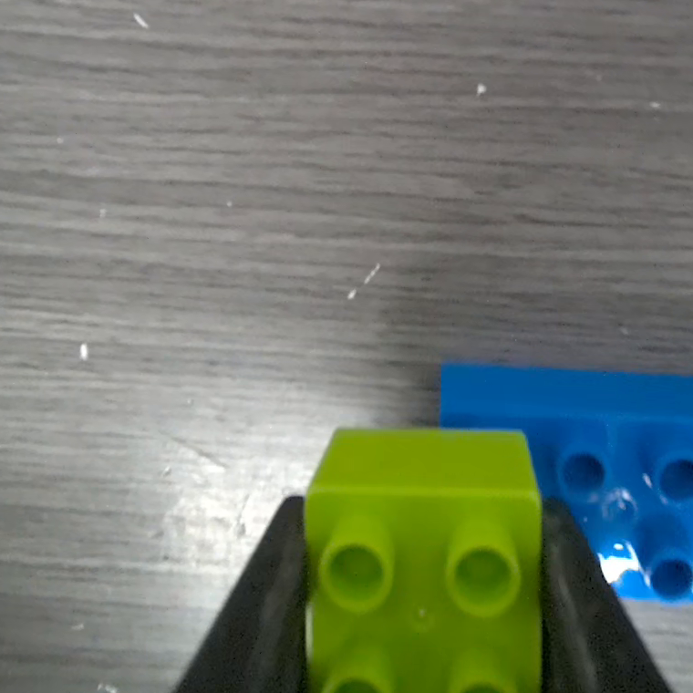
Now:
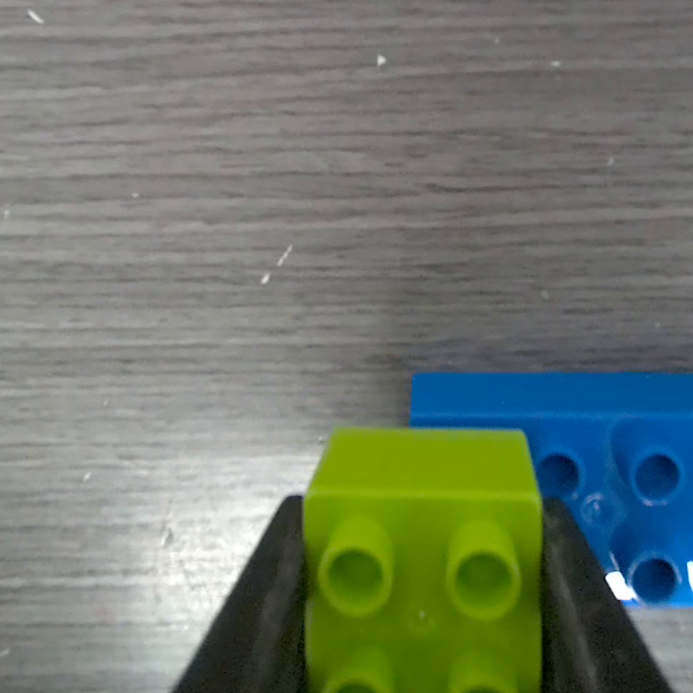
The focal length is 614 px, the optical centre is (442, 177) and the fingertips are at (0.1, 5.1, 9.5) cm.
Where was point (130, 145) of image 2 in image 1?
[227, 154]
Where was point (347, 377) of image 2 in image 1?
[425, 395]
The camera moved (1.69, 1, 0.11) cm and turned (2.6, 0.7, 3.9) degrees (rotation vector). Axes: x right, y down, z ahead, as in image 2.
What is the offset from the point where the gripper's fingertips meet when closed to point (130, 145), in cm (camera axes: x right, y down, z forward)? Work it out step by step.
Same point in image 1: (227, 154)
Lens distortion: small
With the camera's turn undone = (227, 154) rotated by (-2.6, -0.7, -3.9) degrees = (218, 197)
Shift in x = 218 - 130 = 88 px
Pixels from centre = 218 - 442 = -224 px
Depth = (focal length * move right - pixels from centre * move ahead) / shift = (614 * 1.69 - (-224) * 0.11) / 88 = (1037.66 - (-24.64)) / 88 = 1062.3 / 88 = 12.1 cm
Right of the camera = (x - centre x) * depth / focal length = (130 - 442) * 12.1 / 614 = -6.1 cm
Down from the camera = (y - centre y) * depth / focal length = (145 - 177) * 12.1 / 614 = -0.6 cm
Offset = (right, down, depth) - fingertips = (-6.1, -0.6, 12.1) - (0.1, 5.1, 9.5) = (-6.2, -5.7, 2.6) cm
Between the fingers? no
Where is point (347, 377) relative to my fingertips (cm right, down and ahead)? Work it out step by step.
Same point in image 1: (425, 395)
Lens distortion: small
With the camera's turn undone = (425, 395) rotated by (-2.6, -0.7, -3.9) degrees = (433, 428)
Shift in x = 433 - 347 = 86 px
Pixels from centre = 433 - 442 = -9 px
Depth = (focal length * move right - pixels from centre * move ahead) / shift = (614 * 1.69 - (-9) * 0.11) / 86 = (1037.66 - (-0.99)) / 86 = 1038.65 / 86 = 12.1 cm
Right of the camera ≈ -1.9 cm
Down from the camera ≈ 3.7 cm
Offset = (right, down, depth) - fingertips = (-1.9, 3.7, 12.1) - (0.1, 5.1, 9.5) = (-2.0, -1.4, 2.6) cm
Between the fingers? no
